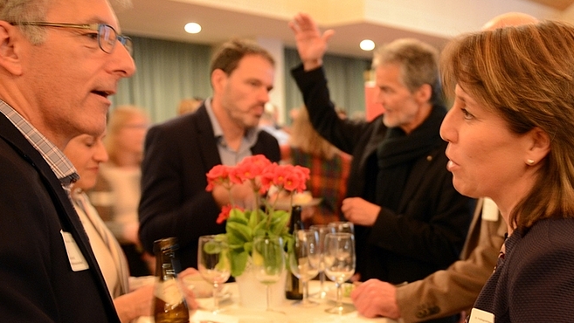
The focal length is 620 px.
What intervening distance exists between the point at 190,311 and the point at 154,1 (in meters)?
4.85

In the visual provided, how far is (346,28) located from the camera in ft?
26.2

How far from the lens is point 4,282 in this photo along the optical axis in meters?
0.86

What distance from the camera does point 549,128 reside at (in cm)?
103

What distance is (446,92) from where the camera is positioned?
125cm

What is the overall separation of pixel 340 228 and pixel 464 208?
53 centimetres

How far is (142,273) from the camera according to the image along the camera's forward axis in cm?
342

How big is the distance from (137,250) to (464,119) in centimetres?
264

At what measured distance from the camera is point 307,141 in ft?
12.6

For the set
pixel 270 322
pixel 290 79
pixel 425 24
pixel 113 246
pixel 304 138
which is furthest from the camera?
pixel 290 79

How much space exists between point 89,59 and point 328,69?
31.6 feet

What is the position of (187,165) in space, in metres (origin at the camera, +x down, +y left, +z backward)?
(0.02, 0.42, -2.62)

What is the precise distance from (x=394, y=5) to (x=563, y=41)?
708 centimetres

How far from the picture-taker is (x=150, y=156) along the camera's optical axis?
2636 mm

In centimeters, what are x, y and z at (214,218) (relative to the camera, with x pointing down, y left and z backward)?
(23, 29, -243)

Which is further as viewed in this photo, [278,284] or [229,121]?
[229,121]

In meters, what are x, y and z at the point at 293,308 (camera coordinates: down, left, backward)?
(0.48, -0.02, -2.01)

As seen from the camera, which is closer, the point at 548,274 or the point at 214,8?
the point at 548,274

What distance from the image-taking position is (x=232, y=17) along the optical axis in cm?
711

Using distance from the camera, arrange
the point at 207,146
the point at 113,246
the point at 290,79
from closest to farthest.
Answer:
the point at 113,246 → the point at 207,146 → the point at 290,79

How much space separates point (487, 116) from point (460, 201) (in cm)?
129

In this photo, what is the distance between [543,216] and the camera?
3.34 ft

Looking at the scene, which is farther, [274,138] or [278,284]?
[274,138]
